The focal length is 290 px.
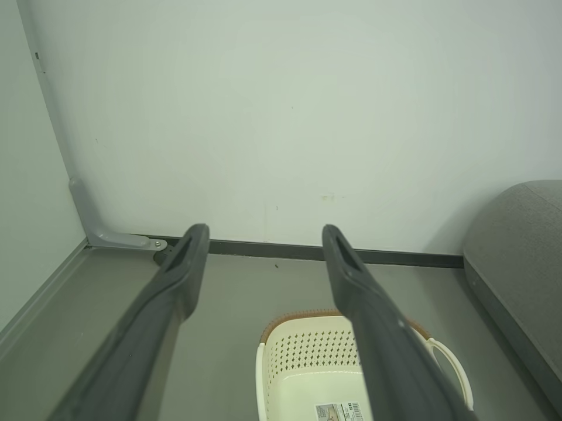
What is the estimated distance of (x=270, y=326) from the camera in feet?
1.478

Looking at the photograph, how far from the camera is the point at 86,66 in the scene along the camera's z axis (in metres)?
0.551

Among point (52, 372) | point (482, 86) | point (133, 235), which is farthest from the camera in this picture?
point (133, 235)

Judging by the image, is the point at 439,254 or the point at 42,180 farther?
the point at 439,254

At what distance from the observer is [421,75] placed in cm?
57.7

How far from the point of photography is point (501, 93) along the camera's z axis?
59.3 cm

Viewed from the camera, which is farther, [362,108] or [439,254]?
[439,254]

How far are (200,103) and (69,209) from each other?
1.324 ft

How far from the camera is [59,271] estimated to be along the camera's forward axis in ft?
1.987

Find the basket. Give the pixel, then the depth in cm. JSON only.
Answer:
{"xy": [291, 362], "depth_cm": 52.5}

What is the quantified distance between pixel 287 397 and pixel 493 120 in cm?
70.4

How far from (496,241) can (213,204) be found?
2.159ft

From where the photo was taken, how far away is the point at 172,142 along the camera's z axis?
25.11 inches

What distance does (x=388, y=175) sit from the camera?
68.8 cm

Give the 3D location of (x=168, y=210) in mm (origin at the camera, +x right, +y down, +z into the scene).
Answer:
(-292, 1, 728)

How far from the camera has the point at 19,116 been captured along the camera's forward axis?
485mm

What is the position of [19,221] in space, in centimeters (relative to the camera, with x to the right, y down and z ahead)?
(-50.0, 1.9, 49.7)

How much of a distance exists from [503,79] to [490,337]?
0.560 metres
